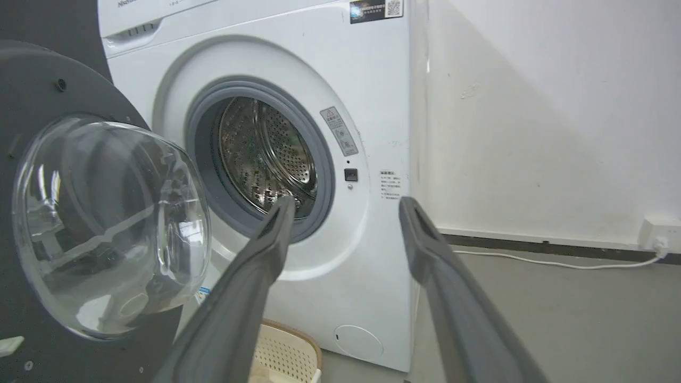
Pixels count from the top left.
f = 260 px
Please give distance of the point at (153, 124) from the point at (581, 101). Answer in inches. Around 42 inches
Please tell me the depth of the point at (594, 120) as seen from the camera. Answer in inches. Around 27 inches
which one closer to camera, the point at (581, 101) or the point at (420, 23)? The point at (420, 23)
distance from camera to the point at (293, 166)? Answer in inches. Around 34 inches
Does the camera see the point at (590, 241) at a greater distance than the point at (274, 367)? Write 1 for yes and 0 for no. 1
